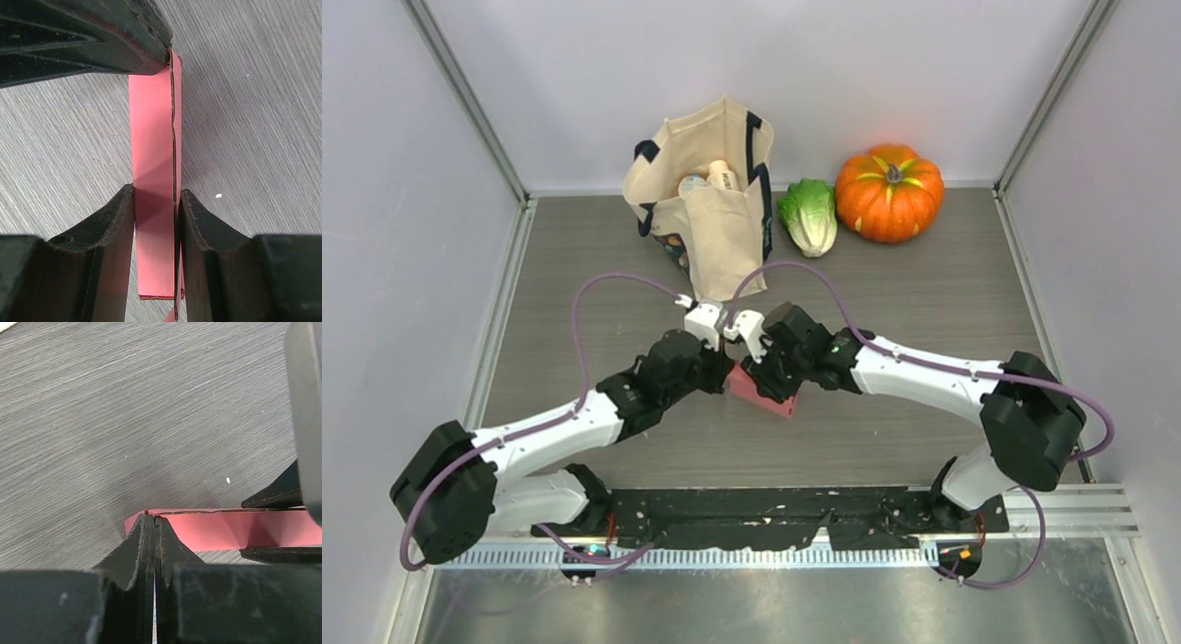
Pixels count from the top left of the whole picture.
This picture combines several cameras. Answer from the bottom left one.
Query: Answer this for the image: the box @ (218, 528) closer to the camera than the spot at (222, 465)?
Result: Yes.
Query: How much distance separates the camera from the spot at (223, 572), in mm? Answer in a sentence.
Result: Seen from the camera, the spot at (223, 572) lies at a depth of 34 mm.
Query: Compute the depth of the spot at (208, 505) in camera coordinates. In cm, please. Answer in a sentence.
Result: The range from the camera to the spot at (208, 505) is 25.7 cm.
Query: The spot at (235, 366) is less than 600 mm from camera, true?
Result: Yes.
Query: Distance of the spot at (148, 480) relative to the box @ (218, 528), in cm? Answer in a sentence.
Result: The vector from the box @ (218, 528) to the spot at (148, 480) has a length of 9.6 cm.
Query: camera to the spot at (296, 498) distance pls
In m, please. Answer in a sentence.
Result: The depth of the spot at (296, 498) is 0.145 m.
